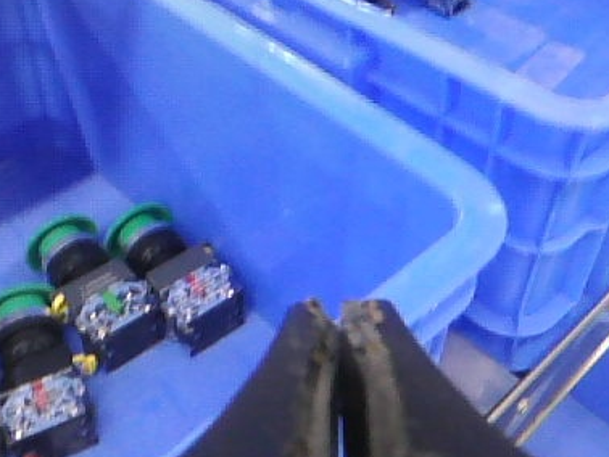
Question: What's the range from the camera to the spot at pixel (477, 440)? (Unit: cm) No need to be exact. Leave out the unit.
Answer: 8

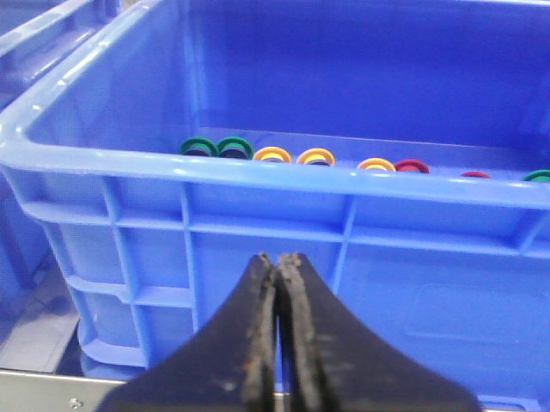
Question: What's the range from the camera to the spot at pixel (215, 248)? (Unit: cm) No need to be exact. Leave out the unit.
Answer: 18

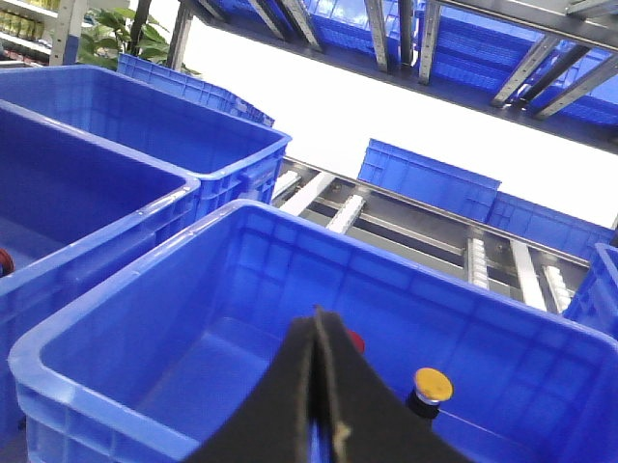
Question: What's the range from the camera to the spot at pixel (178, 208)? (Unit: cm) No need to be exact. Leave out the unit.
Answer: 49

